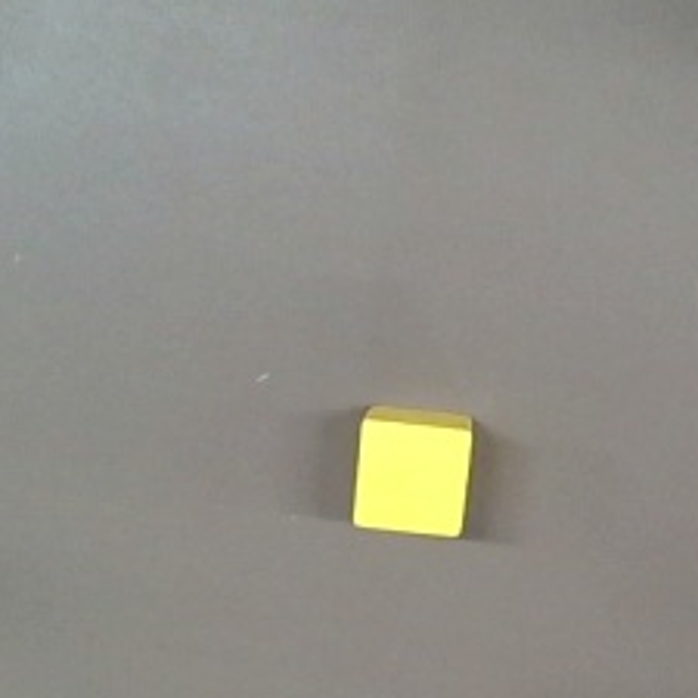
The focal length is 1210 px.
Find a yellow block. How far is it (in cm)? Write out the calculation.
Position in the image: (417, 454)
Opposite edges: (407, 533), (420, 410)
Span in pixels = √((420 - 407)² + (533 - 410)²) = 124 px
True span ≈ 5.6 cm
Depth = focal length × true span / span in pixels = 1210 × 5.6 / 124 = 54.6 cm
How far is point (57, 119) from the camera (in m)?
0.56
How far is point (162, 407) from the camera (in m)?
0.59
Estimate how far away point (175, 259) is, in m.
0.57
